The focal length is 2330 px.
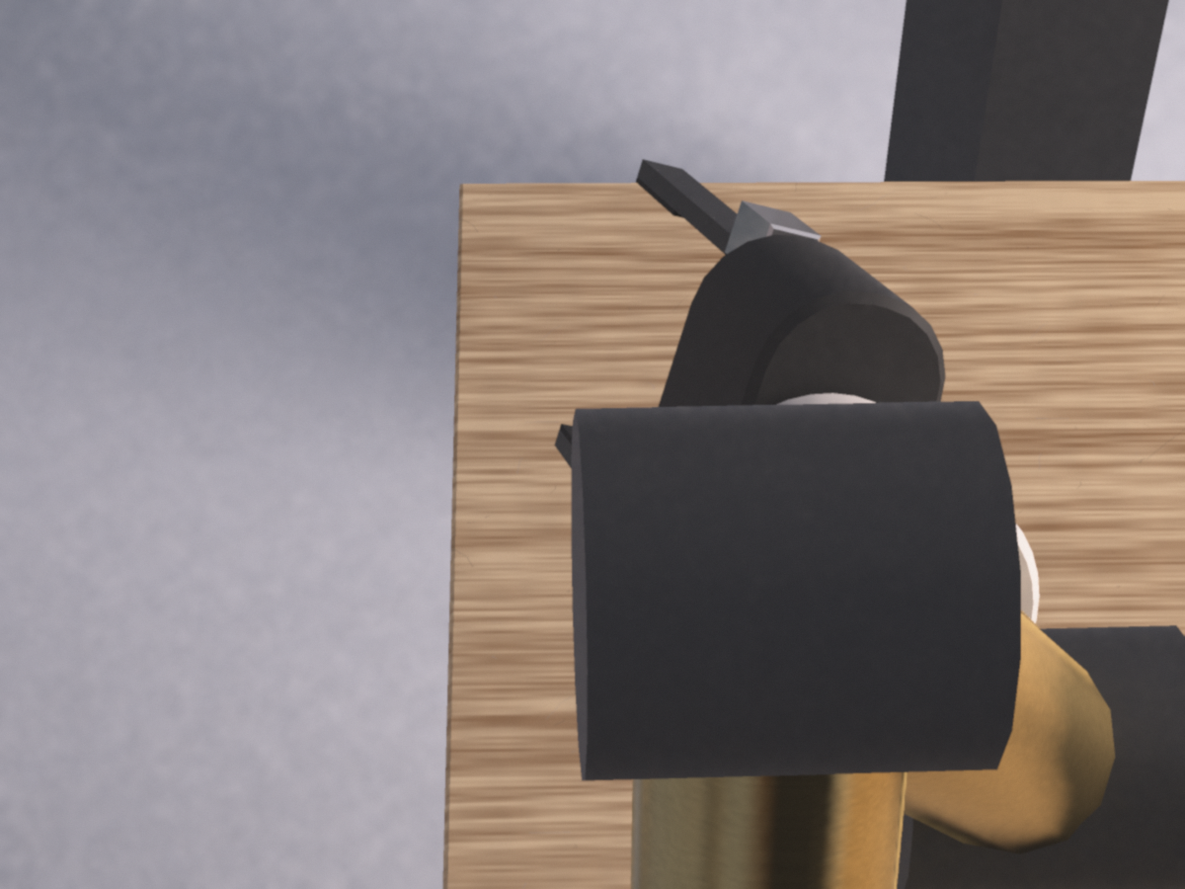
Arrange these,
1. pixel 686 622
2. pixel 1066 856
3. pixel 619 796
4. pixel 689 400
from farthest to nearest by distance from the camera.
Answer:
pixel 619 796 → pixel 689 400 → pixel 1066 856 → pixel 686 622

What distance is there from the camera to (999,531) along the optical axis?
33.8 cm

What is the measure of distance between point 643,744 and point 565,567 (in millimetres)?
663

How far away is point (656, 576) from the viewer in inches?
13.15

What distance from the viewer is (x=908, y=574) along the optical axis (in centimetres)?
33.6

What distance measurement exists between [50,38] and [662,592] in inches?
93.58

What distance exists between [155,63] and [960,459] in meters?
2.31

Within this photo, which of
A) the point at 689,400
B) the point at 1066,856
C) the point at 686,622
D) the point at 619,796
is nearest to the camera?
the point at 686,622

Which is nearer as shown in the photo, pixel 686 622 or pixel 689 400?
pixel 686 622

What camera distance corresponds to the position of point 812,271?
628 millimetres

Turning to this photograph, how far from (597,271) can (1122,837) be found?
0.70 metres

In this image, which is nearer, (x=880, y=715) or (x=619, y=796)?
(x=880, y=715)

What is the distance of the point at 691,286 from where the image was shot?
1.15m

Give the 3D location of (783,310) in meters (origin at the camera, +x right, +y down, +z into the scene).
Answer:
(0.050, -0.035, 0.613)

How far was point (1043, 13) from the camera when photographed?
1676 mm

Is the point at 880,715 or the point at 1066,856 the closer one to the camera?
the point at 880,715

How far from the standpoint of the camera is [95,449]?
209.3 centimetres

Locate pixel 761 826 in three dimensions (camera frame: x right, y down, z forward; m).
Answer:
(0.026, 0.059, 0.360)

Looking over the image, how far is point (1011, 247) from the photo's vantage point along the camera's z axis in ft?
3.85

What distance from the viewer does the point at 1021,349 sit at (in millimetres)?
1117

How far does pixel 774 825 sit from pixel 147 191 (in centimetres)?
209.9

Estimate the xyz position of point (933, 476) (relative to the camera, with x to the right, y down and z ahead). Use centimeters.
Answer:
(5.0, 0.5, 34.2)

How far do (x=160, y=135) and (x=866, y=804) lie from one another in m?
2.18
